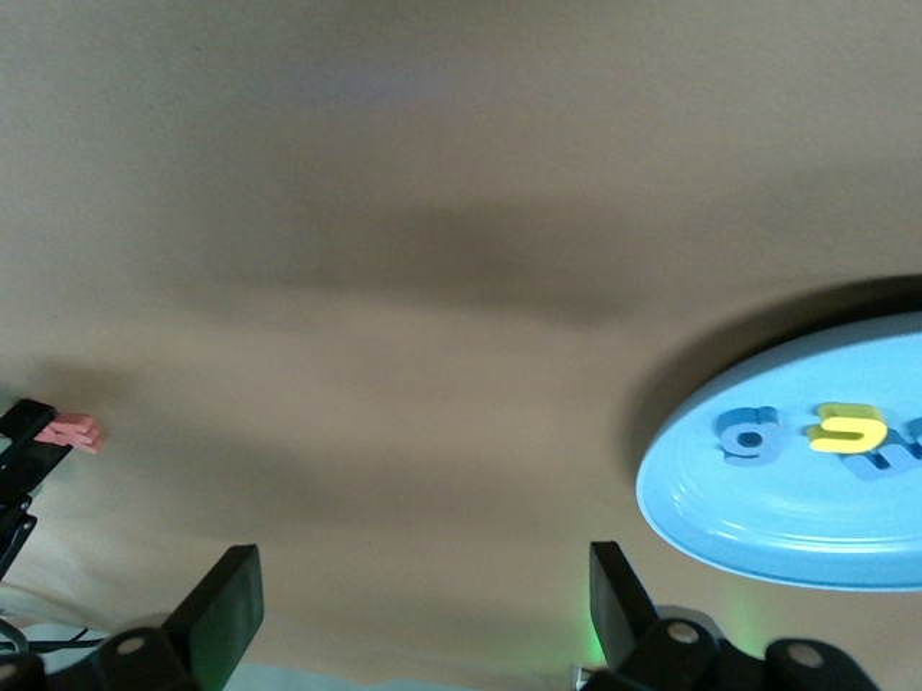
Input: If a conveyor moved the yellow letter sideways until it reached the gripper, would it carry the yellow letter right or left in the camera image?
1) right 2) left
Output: 2)
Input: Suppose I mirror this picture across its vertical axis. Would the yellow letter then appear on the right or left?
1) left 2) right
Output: 1)
